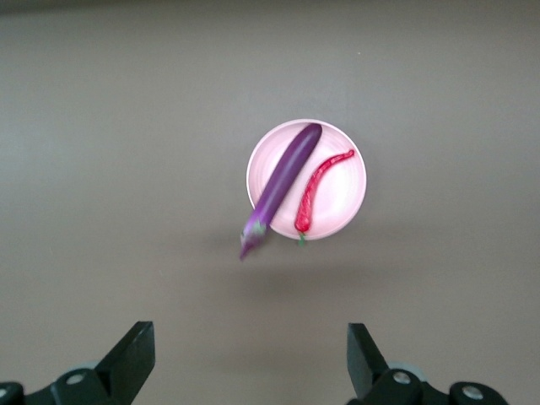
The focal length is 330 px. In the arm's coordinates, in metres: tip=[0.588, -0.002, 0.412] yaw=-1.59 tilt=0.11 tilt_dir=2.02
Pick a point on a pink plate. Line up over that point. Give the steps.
Pink plate: at (338, 200)
Going straight down, the gripper lands at: (290, 210)
Error right in the picture ≈ 0.082 m
Error up in the picture ≈ 0.016 m
Picture right, in the arm's axes = (cos(yaw), sin(yaw)) = (cos(-1.59), sin(-1.59)) = (-0.019, -1.000)
Picture up, in the arm's axes = (-sin(yaw), cos(yaw)) = (1.000, -0.019)
Move = error right × picture right + error up × picture up = 0.082 × (-0.019, -1.000) + 0.016 × (1.000, -0.019) = (0.014, -0.082) m
Goal = tip + move = (0.588, -0.002) + (0.014, -0.082) = (0.602, -0.084) m
Length of the move = √(0.014² + (-0.082)²) = 0.083 m
Already lined up (within 0.02 m)? 0.083 ≥ 0.02, so no
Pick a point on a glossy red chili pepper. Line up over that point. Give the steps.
Glossy red chili pepper: at (302, 224)
Going straight down, the gripper lands at: (290, 210)
Error right in the picture ≈ 0.020 m
Error up in the picture ≈ -0.021 m
Picture right, in the arm's axes = (cos(yaw), sin(yaw)) = (cos(-1.59), sin(-1.59)) = (-0.019, -1.000)
Picture up, in the arm's axes = (-sin(yaw), cos(yaw)) = (1.000, -0.019)
Move = error right × picture right + error up × picture up = 0.020 × (-0.019, -1.000) + (-0.021) × (1.000, -0.019) = (-0.021, -0.020) m
Goal = tip + move = (0.588, -0.002) + (-0.021, -0.020) = (0.567, -0.022) m
Length of the move = √((-0.021)² + (-0.020)²) = 0.029 m
Already lined up (within 0.02 m)? 0.029 ≥ 0.02, so no
